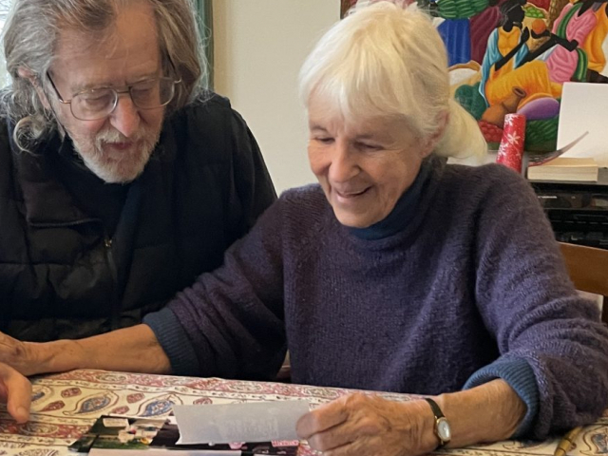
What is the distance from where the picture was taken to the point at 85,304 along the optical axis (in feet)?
4.74

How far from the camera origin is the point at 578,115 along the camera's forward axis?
255 centimetres

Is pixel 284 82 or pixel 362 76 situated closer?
pixel 362 76

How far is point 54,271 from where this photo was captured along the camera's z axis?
1.42m

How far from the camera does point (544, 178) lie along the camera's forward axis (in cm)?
236

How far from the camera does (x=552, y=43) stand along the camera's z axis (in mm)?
2571

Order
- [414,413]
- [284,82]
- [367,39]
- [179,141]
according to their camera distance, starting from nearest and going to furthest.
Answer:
1. [414,413]
2. [367,39]
3. [179,141]
4. [284,82]

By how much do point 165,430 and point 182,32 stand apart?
732mm

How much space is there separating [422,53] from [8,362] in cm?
77

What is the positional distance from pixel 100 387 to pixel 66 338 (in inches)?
11.4

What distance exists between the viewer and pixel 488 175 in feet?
4.39

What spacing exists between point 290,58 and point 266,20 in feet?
0.49

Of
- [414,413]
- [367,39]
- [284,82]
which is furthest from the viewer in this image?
[284,82]

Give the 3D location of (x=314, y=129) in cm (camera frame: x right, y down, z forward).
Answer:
(2, -15, 125)

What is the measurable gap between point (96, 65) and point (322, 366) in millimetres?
633

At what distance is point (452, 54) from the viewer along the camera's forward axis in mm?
2609

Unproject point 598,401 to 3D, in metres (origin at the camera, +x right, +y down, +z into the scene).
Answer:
(0.38, 0.23, 1.09)

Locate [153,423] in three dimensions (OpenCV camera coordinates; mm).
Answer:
(-202, 261, 1072)

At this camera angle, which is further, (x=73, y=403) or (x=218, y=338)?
(x=218, y=338)

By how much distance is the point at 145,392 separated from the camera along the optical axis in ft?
3.83

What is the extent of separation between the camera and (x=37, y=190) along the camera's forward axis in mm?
1390

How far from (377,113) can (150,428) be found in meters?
0.55
